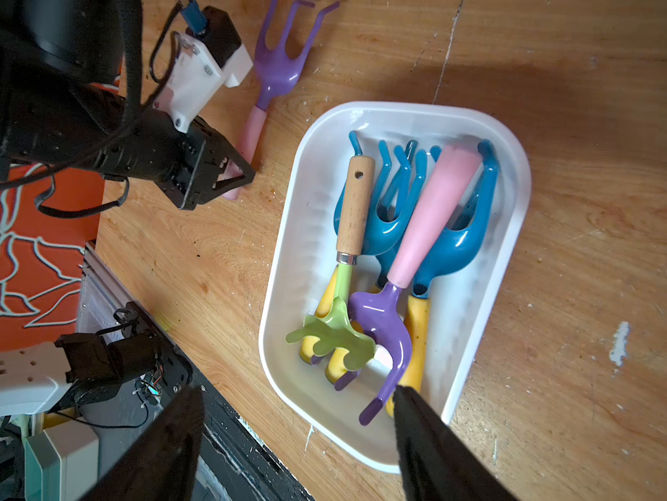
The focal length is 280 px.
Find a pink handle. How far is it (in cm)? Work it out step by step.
Location: (457, 164)
Edge pixels: (416, 207), (445, 223)
Apparent size = √((445 - 416)² + (223 - 207)²) = 33 px
True size ≈ 2.3 cm
Depth = focal length × true size / apparent size = 280 × 2.3 / 33 = 19.5 cm
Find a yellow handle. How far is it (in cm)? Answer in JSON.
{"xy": [418, 307], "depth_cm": 22.5}
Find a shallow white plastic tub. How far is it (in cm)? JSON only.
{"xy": [396, 122], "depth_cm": 20.7}
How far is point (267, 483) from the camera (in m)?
0.367
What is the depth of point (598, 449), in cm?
19.3
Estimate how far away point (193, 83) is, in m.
0.236
